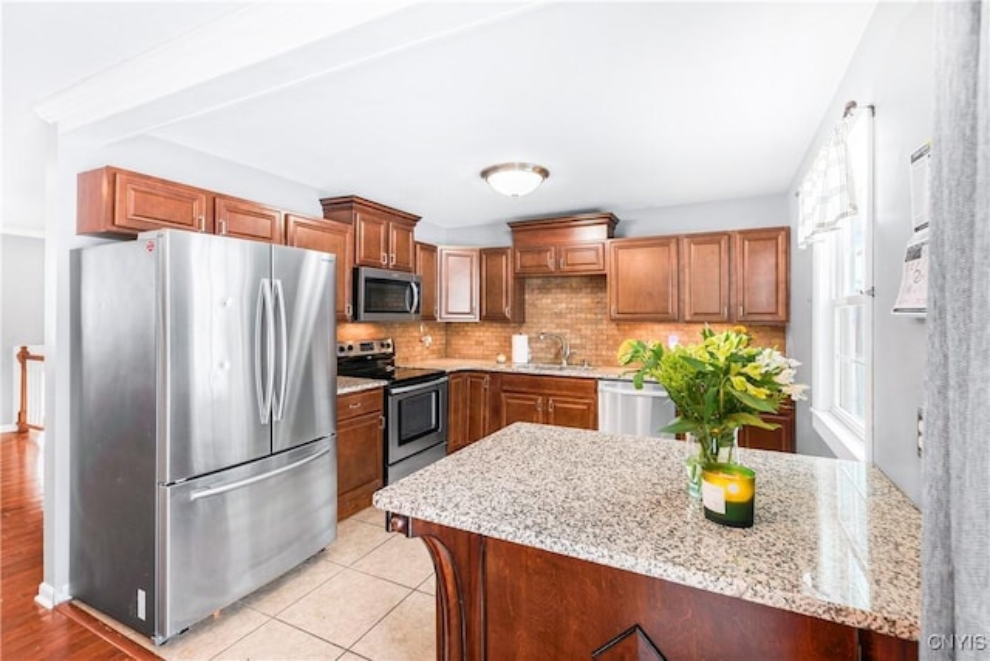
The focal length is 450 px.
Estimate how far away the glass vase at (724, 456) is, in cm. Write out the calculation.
Edges: (693, 436), (693, 498)
True size: about 15.3 cm
Size in pixels = 498 - 436 = 62 px
Distance from the camera = focal length * true size / size in pixels = 450 * 15.3 / 62 = 111.0 cm
